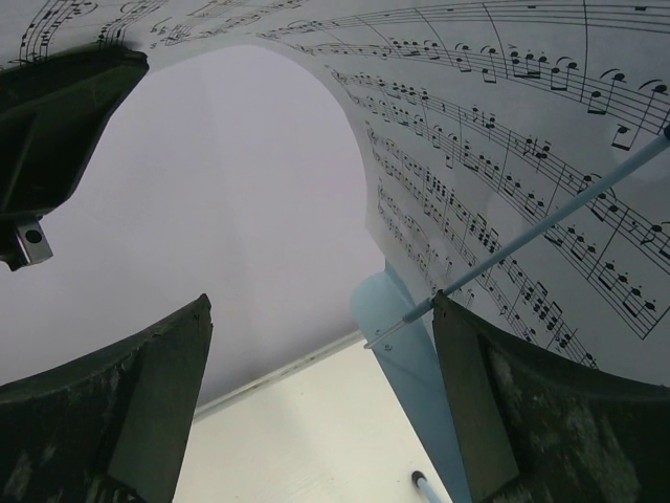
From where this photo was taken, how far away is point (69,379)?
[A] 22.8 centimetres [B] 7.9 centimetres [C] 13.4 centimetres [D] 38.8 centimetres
[B]
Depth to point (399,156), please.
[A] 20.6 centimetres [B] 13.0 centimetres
[A]
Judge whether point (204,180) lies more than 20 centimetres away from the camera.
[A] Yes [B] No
[A]
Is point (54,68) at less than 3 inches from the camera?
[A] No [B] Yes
[A]
